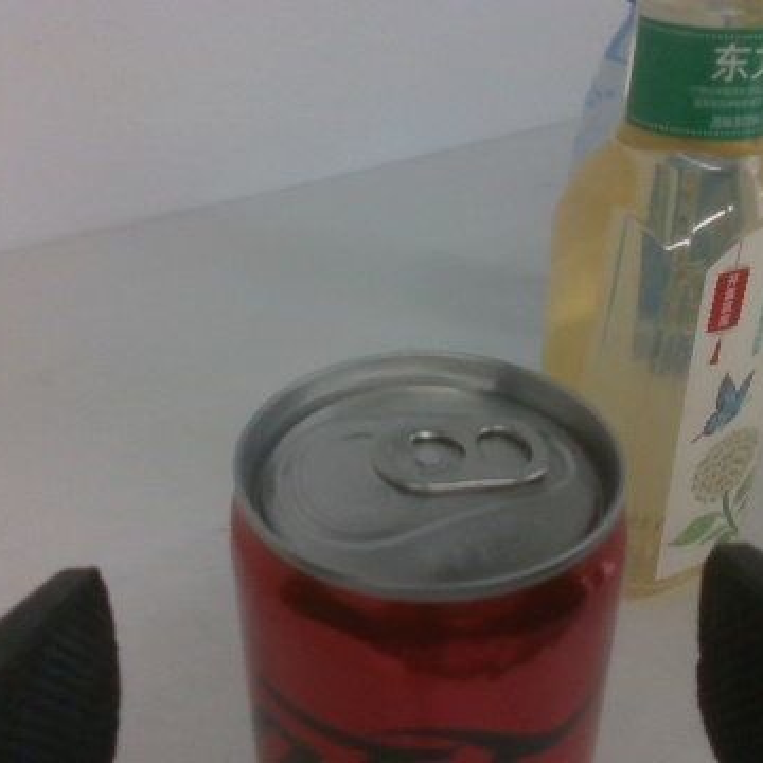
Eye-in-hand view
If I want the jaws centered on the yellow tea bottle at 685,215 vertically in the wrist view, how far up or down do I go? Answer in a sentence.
Seen from the wrist camera, the yellow tea bottle at 685,215 sits off the gripper axis vertically, at 2.3cm up.
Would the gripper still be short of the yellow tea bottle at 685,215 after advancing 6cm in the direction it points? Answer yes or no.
Yes
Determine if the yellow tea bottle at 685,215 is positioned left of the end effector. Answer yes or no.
No
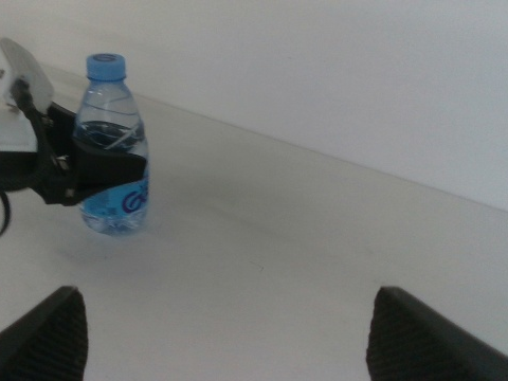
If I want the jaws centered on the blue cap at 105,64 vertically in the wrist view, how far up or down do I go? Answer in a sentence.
Seen from the wrist camera, the blue cap at 105,64 sits off the gripper axis vertically, at 3.3cm up.
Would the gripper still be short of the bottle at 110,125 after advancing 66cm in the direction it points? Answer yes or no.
No
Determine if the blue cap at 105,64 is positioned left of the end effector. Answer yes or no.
Yes
